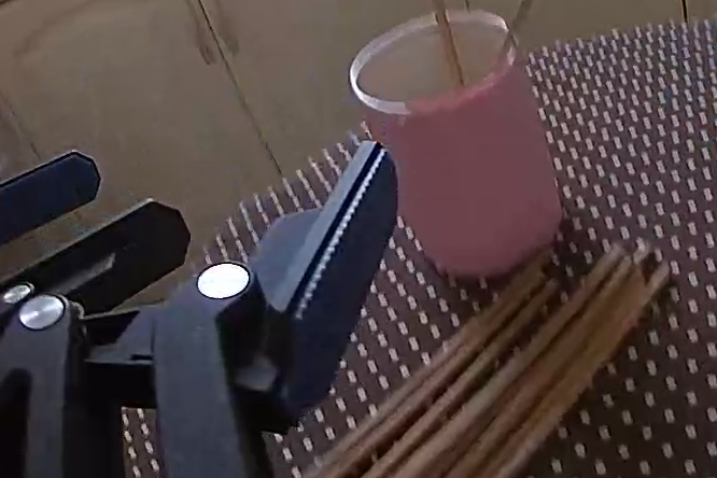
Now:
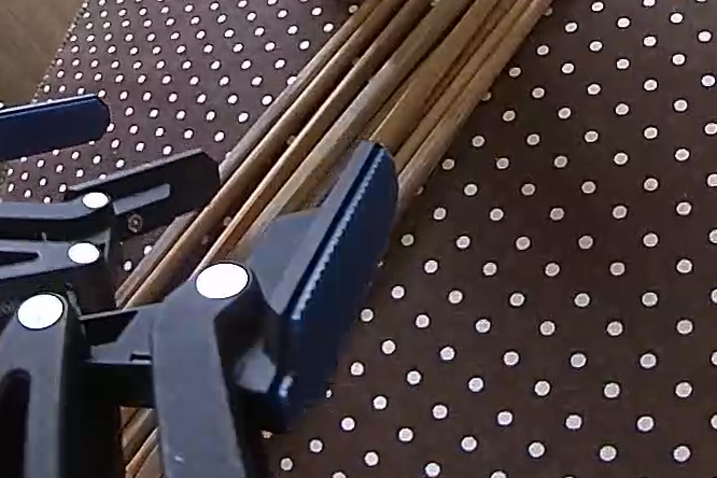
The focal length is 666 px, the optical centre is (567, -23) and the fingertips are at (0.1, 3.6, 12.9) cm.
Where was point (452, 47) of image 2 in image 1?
[566, 348]
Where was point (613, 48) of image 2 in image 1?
[685, 354]
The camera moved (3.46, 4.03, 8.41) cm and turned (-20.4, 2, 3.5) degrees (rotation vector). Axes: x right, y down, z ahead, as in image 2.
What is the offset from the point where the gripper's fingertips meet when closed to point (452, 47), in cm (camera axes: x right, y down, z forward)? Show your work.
In image 1: (566, 348)
Lens distortion: noticeable, but triangulation still works here
Without the rotation = (566, 348) rotated by (20.4, -2, -3.5) degrees = (557, 79)
Parallax in x = 557 − 452 = 105 px
Pixels from centre = 557 − 567 = -10 px
Depth = (focal length × move right − pixels from centre × move ahead) ÷ parallax = (666 × 3.46 − (-10) × 8.41) ÷ 105 = (2304.36 − (-84.1)) ÷ 105 = 2388.46 ÷ 105 = 22.7 cm
Right of the camera = (x − centre x) × depth ÷ focal length = (452 − 567) × 22.7 ÷ 666 = -3.9 cm
Down from the camera = (y − centre y) × depth ÷ focal length = (47 − (-23)) × 22.7 ÷ 666 = 2.4 cm
From the fingertips = (right, down, depth) − fingertips = (-3.9, 2.4, 22.7) − (0.1, 3.6, 12.9) = (-4.0, -1.2, 9.8) cm
If I closed now, would that point be between the fingertips? no
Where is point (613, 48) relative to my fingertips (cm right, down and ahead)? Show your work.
In image 1: (685, 354)
Lens distortion: too large to triangulate
Depth ≈ 21.6 cm
Right of the camera = (x − centre x) × depth ÷ focal length = (613 − 567) × 21.6 ÷ 666 = 1.5 cm
Down from the camera = (y − centre y) × depth ÷ focal length = (48 − (-23)) × 21.6 ÷ 666 = 2.3 cm
From the fingertips = (right, down, depth) − fingertips = (1.5, 2.3, 21.6) − (0.1, 3.6, 12.9) = (1.4, -1.3, 8.7) cm
If I closed now, would that point be between the fingertips? no
